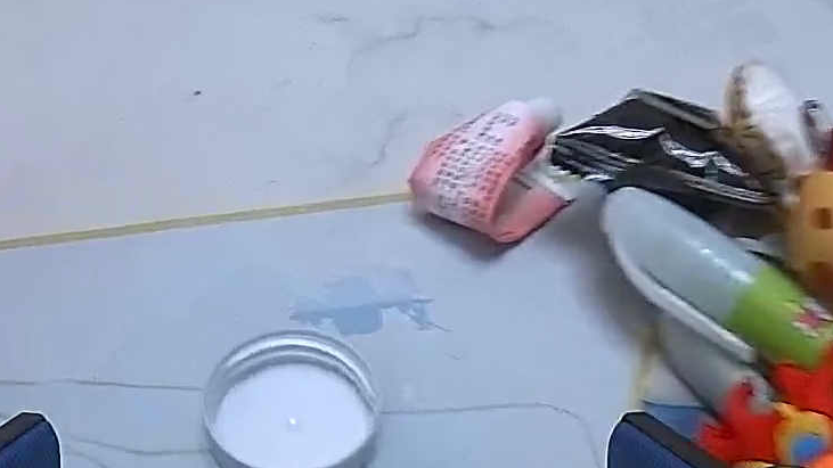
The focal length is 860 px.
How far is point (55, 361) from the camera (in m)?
0.209
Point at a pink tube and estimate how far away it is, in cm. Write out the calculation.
Pixel: (487, 169)
Edges: (467, 122), (525, 238)
Size in pixels = √((525 - 467)² + (238 - 122)²) = 130 px
Actual size ≈ 3.6 cm
Distance from the camera = focal length · actual size / size in pixels = 860 · 3.6 / 130 = 23.8 cm
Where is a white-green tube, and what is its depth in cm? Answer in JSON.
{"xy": [765, 312], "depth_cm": 17.8}
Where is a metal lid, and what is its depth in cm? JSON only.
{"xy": [288, 411], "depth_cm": 19.8}
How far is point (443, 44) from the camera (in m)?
0.312
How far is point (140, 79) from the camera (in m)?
0.297
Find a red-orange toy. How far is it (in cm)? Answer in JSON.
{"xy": [789, 427], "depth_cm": 15.9}
